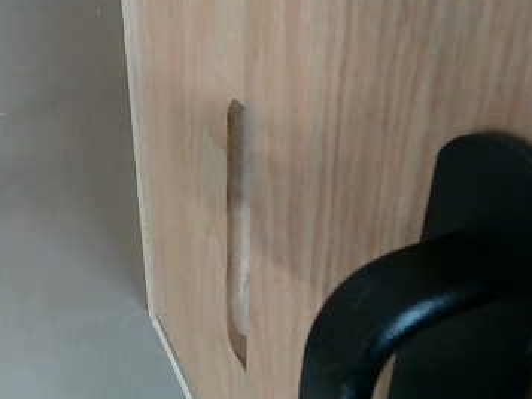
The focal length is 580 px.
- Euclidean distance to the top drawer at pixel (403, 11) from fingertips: 11.4 centimeters.
